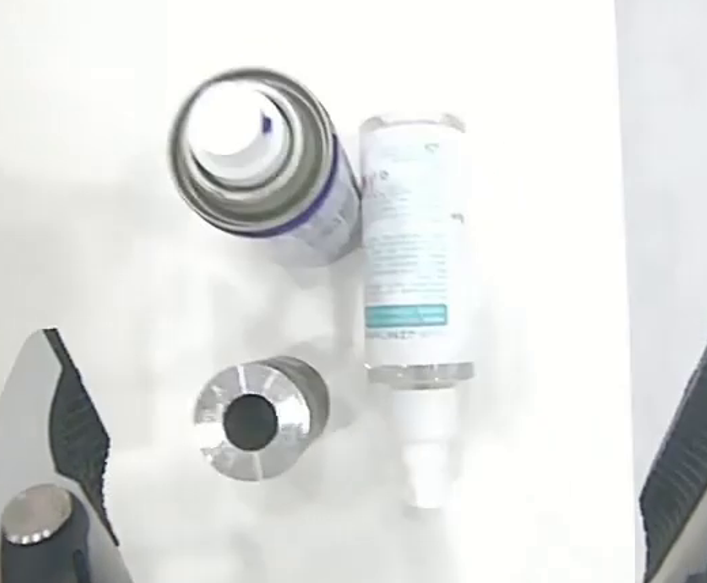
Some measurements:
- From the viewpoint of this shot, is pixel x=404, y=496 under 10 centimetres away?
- No.
